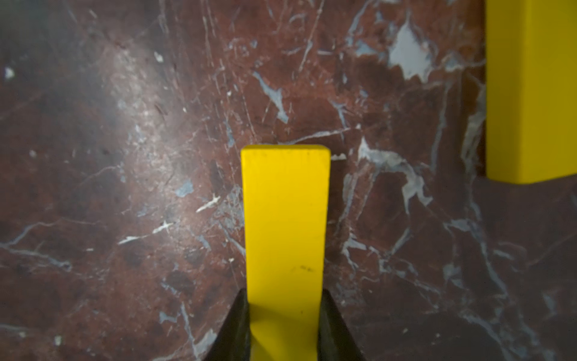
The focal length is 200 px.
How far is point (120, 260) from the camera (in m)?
0.10
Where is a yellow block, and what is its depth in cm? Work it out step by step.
Location: (285, 172)
Edge pixels: (246, 253), (323, 253)
Size in the image = 323 − 246 = 77 px
Actual size ≈ 2.8 cm
Depth = focal length × actual size ÷ size in the image = 200 × 2.8 ÷ 77 = 7.3 cm
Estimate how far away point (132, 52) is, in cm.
7.8
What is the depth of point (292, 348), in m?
0.08
